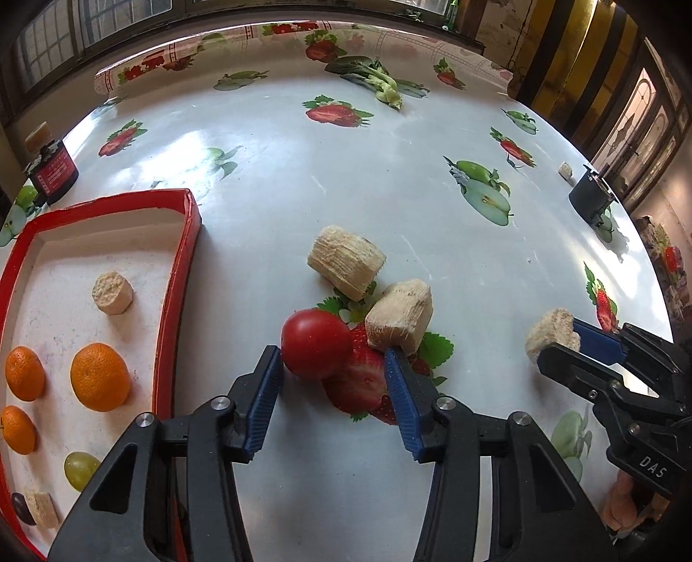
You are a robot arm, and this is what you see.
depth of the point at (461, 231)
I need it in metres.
0.181 m

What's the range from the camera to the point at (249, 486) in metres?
0.093 m

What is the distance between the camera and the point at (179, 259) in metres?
0.113 m

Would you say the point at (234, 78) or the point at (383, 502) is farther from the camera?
The point at (234, 78)

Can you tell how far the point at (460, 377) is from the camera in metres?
0.129 m

